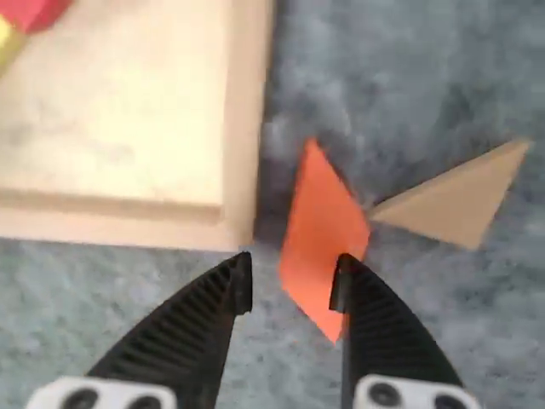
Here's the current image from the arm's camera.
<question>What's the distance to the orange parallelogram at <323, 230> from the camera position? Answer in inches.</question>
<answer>4.7</answer>
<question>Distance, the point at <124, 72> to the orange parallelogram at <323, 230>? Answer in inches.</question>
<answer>2.8</answer>
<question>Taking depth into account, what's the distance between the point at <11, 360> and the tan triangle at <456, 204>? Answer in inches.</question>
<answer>6.9</answer>
